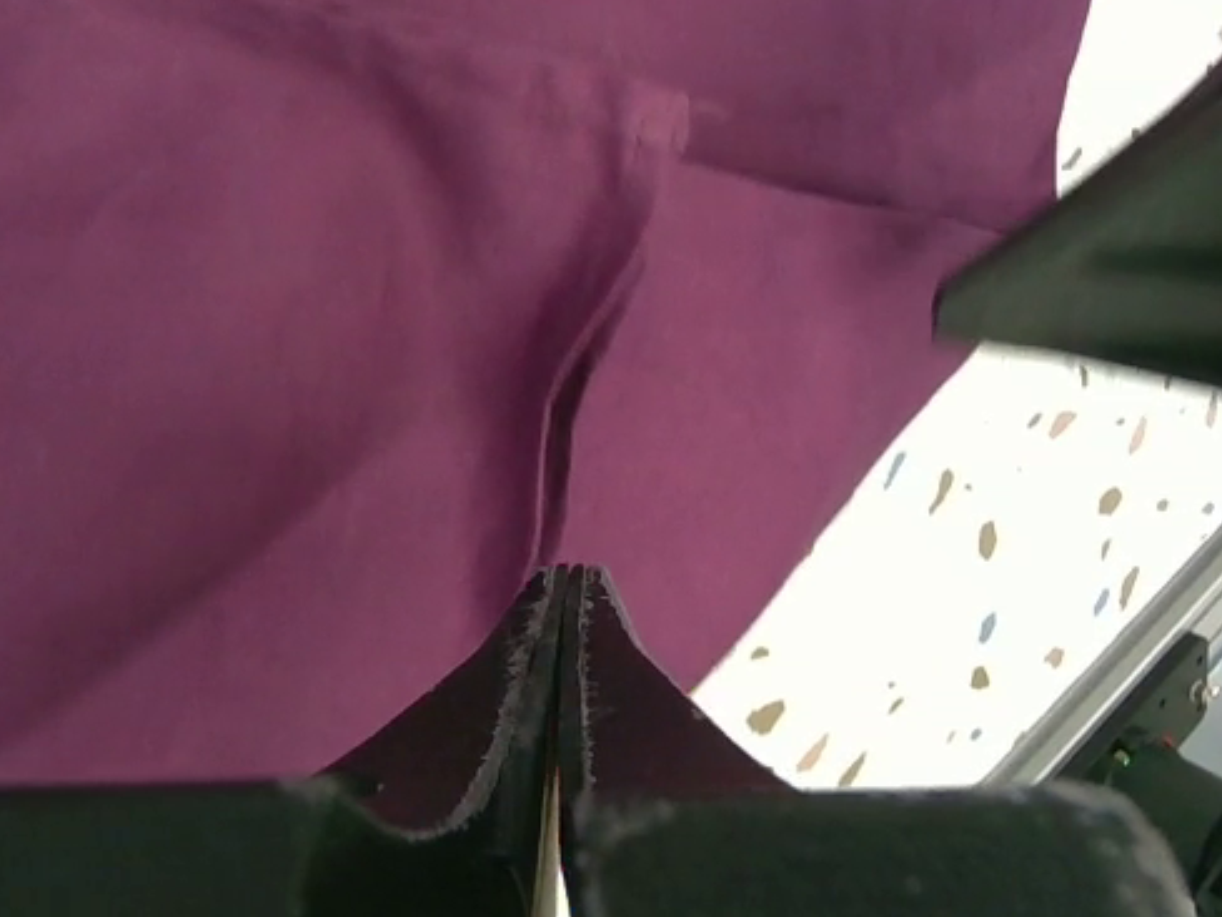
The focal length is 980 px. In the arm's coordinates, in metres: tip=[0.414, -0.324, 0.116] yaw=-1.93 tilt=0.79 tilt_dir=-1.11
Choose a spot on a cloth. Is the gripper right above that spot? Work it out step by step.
Cloth: pixel (364, 211)
Spot straight below the gripper: (362, 426)
Offset right in the picture ≈ 0.005 m
Offset up in the picture ≈ 0.047 m
Picture right, in the arm's axes = (cos(yaw), sin(yaw)) = (cos(-1.93), sin(-1.93)) = (-0.352, -0.936)
Picture up, in the arm's axes = (-sin(yaw), cos(yaw)) = (0.936, -0.352)
Move = offset right · picture right + offset up · picture up = 0.005 · (-0.352, -0.936) + 0.047 · (0.936, -0.352) = (0.042, -0.021) m
Target = tip + move = (0.414, -0.324) + (0.042, -0.021) = (0.456, -0.345) m
Distance to move = √(0.042² + (-0.021)²) = 0.047 m
Lined up (within 0.02 m)? 0.047 ≥ 0.02, so no
